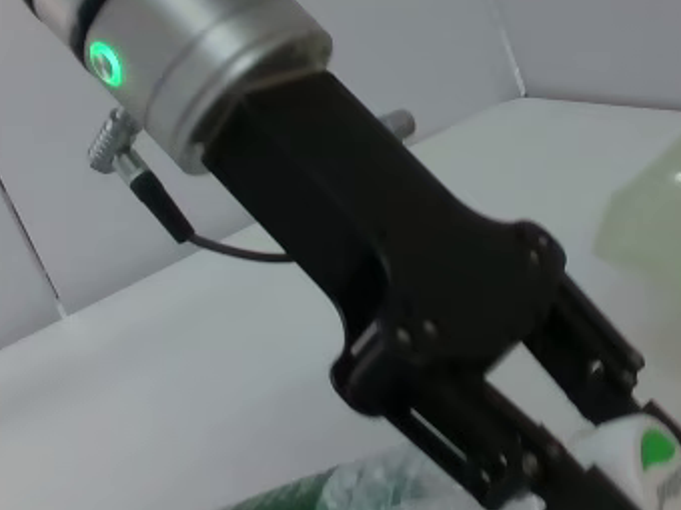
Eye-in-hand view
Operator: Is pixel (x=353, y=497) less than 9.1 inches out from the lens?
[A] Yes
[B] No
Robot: B
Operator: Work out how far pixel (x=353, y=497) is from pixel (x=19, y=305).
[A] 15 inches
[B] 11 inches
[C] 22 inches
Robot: C
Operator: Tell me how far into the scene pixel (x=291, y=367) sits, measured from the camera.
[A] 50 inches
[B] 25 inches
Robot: B
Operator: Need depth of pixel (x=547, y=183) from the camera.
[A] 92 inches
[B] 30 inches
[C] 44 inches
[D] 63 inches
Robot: B
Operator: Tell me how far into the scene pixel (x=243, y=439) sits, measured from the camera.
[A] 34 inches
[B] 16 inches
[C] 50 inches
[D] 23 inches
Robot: D
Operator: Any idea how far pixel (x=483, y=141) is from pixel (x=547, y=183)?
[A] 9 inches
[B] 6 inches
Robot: B
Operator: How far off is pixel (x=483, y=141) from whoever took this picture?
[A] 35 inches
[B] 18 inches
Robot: A
